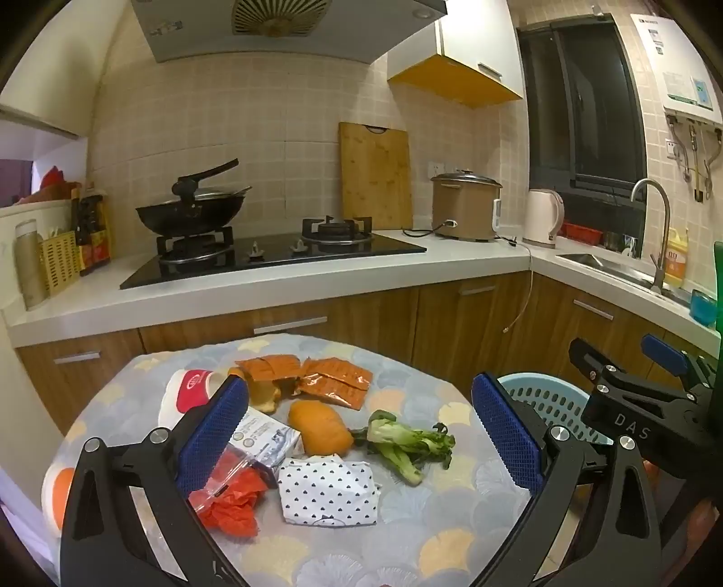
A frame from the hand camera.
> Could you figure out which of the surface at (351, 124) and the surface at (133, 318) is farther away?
surface at (351, 124)
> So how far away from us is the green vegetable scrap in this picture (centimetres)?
24.6
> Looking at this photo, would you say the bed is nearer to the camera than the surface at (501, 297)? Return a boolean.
not found
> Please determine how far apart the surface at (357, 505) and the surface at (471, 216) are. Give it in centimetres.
92.5
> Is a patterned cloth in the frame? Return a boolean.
true
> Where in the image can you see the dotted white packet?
(326, 491)
